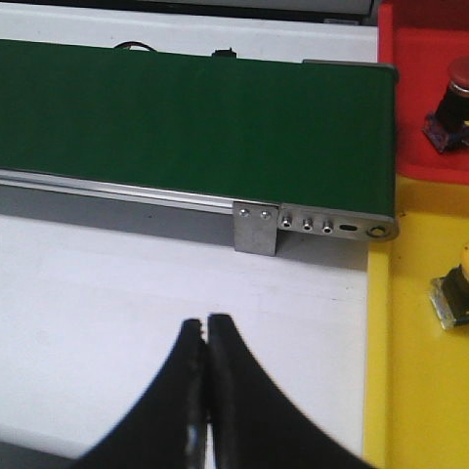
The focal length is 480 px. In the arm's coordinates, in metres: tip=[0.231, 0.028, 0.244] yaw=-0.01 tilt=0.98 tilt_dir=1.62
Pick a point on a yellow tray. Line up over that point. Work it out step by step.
Yellow tray: pixel (441, 410)
Where the gripper would land: below the picture
Offset right in the picture ≈ 0.131 m
Offset up in the picture ≈ 0.041 m
Picture right, in the arm's axes = (cos(yaw), sin(yaw)) = (cos(-0.01), sin(-0.01)) = (1.000, -0.010)
Picture up, in the arm's axes = (-sin(yaw), cos(yaw)) = (0.010, 1.000)
Move = offset right × picture right + offset up × picture up = 0.131 × (1.000, -0.010) + 0.041 × (0.010, 1.000) = (0.131, 0.040) m
New position = tip + move = (0.231, 0.028) + (0.131, 0.040) = (0.362, 0.068) m
Distance to move = √(0.131² + 0.040²) = 0.137 m
Already lined up (within 0.02 m)? 0.137 ≥ 0.02, so no
